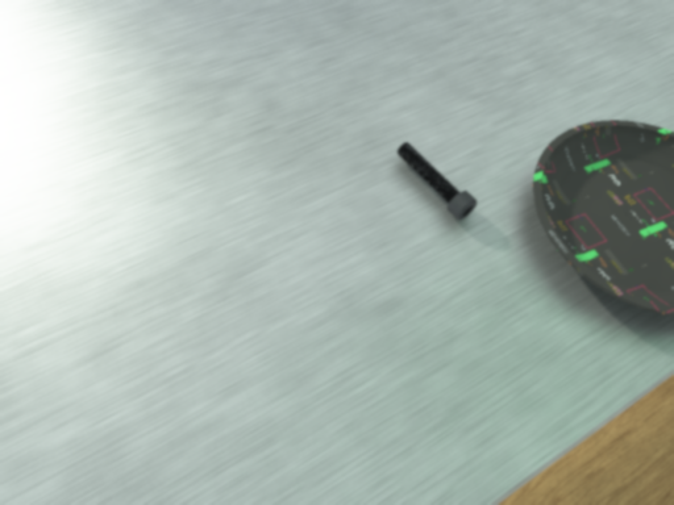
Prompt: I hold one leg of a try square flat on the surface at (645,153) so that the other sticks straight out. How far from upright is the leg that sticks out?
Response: 26°

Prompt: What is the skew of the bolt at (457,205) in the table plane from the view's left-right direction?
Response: 53°

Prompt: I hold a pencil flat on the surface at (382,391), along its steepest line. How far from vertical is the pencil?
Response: 90°

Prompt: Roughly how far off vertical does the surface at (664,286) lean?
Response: 88°

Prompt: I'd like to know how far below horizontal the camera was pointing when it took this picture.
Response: 58°

